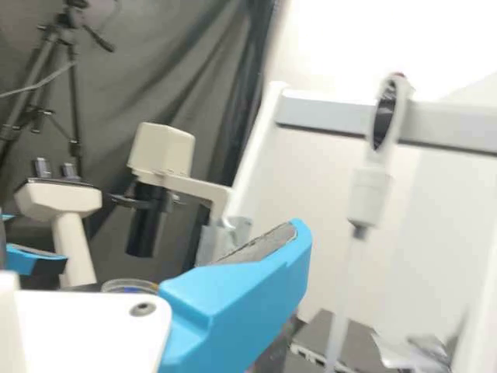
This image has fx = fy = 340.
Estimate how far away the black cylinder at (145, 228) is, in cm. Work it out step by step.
Actual span ~ 11.2 cm
Endpoints: (141, 257), (151, 186)
Span in pixels = sqrt((151 - 141)**2 + (257 - 186)**2) = 72 px
Distance from the camera = focal length * actual span / span in pixels = 340 * 11.2 / 72 = 52.9 cm
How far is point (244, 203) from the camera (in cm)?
40.5
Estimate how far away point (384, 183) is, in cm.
34.5
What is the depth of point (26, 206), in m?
0.590
